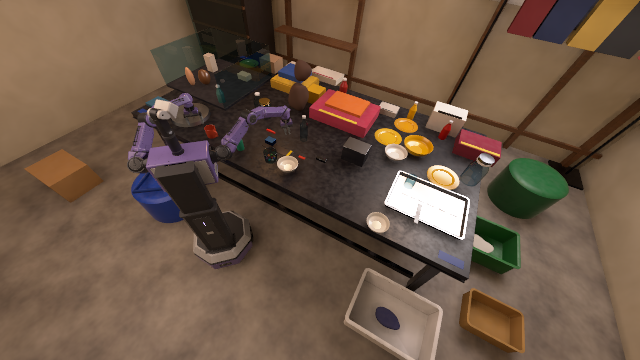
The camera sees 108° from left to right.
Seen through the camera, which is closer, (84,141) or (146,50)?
(84,141)

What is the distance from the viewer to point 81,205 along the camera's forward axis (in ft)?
8.15

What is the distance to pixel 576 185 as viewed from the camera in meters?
3.05

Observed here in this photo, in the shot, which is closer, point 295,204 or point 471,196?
point 471,196

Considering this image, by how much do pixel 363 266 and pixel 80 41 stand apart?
4.28m

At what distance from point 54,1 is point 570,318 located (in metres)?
6.08

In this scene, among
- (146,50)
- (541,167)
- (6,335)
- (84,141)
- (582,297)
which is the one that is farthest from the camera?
(146,50)

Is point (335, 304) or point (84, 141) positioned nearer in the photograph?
point (335, 304)

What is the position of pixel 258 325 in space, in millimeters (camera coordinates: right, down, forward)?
(-497, 1175, 1894)

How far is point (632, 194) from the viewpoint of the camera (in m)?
2.42

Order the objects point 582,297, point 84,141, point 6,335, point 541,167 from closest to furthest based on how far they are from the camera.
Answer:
point 6,335 → point 582,297 → point 541,167 → point 84,141

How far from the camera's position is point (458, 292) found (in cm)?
214.5

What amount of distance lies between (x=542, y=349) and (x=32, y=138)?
5.74m

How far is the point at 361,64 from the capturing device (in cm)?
378.0

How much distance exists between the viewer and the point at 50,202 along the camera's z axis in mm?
2486

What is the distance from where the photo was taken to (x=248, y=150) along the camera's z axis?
2.05 metres

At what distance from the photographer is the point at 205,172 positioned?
1.48 meters

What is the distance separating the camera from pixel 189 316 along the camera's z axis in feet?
6.25

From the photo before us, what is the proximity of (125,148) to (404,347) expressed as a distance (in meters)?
3.82

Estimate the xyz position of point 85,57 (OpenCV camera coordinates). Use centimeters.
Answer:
(-300.4, -156.9, 300.4)

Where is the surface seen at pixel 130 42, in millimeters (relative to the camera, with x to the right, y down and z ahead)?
(-2713, -1969, 3358)

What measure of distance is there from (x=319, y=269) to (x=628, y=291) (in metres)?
2.74

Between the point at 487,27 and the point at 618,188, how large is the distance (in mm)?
2303
